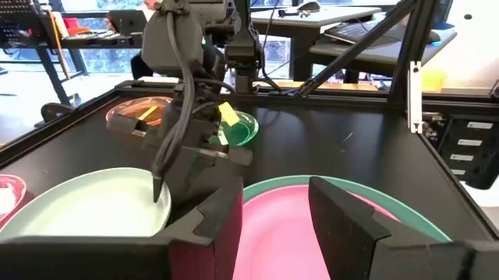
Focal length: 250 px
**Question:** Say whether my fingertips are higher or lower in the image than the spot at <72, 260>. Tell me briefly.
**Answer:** In the image, the fingertips appear higher than the spot at <72, 260>.

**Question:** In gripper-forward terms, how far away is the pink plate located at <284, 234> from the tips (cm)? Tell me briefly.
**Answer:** About 12.6cm, forward only.

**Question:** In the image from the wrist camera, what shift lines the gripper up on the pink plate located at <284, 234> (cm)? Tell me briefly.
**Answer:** 2.5cm right and 13.1cm down, then it's aligned.

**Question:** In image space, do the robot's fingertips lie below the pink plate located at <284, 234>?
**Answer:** No.

